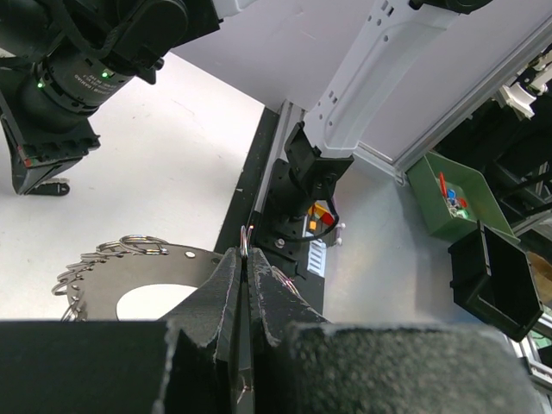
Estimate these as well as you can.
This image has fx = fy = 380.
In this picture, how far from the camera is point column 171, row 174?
19.9 in
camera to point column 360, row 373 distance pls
1.2 in
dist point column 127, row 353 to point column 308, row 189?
18.8 in
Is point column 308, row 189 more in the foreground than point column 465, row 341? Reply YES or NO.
NO
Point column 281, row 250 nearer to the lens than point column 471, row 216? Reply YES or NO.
YES
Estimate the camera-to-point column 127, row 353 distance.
1.2 in
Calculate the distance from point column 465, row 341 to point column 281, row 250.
19.1 in
